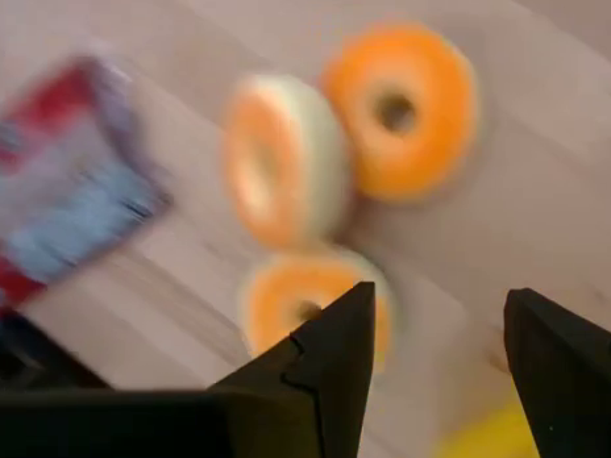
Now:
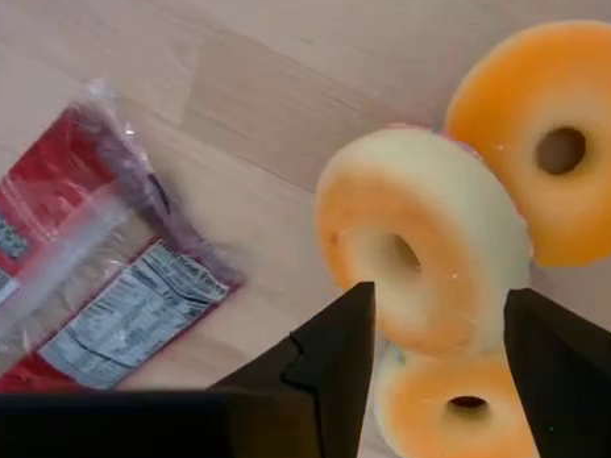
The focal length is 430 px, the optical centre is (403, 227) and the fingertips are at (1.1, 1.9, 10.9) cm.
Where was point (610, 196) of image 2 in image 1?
[417, 147]
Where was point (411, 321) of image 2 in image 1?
[267, 219]
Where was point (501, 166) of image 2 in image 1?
[348, 114]
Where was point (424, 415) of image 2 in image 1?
[275, 313]
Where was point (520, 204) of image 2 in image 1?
[359, 143]
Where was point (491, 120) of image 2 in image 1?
[347, 83]
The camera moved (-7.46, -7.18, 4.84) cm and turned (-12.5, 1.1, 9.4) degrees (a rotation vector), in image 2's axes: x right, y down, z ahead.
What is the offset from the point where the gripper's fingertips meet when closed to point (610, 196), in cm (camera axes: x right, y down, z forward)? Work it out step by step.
Same point in image 1: (417, 147)
Lens distortion: small
Without the rotation = (417, 147) rotated by (12.5, -1.1, -9.4) degrees = (387, 44)
Parallax in x = 387 - 610 = -223 px
Pixels from centre = 387 - 403 = -16 px
Depth = (focal length * move right - pixels from centre * move ahead) / parallax = (430 * (-7.46) - (-16) * 4.84) / (-223) = (-3207.8 - (-77.44)) / (-223) = -3130.36 / (-223) = 14.0 cm
Right of the camera = (x - centre x) * depth / focal length = (610 - 403) * 14.0 / 430 = 6.7 cm
Down from the camera = (y - centre y) * depth / focal length = (196 - 227) * 14.0 / 430 = -1.0 cm
From the fingertips = (right, down, depth) - fingertips = (6.7, -1.0, 14.0) - (1.1, 1.9, 10.9) = (5.6, -2.9, 3.1) cm
Between the fingers? no
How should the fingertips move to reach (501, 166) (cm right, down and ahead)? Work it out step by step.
Same point in image 1: (348, 114)
Lens distortion: small
Without the rotation = (348, 114) rotated by (12.5, -1.1, -9.4) degrees = (307, 18)
Parallax in x = 307 - 501 = -194 px
Pixels from centre = 307 - 403 = -96 px
Depth = (focal length * move right - pixels from centre * move ahead) / parallax = (430 * (-7.46) - (-96) * 4.84) / (-194) = (-3207.8 - (-464.64)) / (-194) = -2743.16 / (-194) = 14.1 cm
Right of the camera = (x - centre x) * depth / focal length = (501 - 403) * 14.1 / 430 = 3.2 cm
Down from the camera = (y - centre y) * depth / focal length = (166 - 227) * 14.1 / 430 = -2.0 cm
From the fingertips = (right, down, depth) - fingertips = (3.2, -2.0, 14.1) - (1.1, 1.9, 10.9) = (2.1, -3.9, 3.2) cm
Between the fingers? no
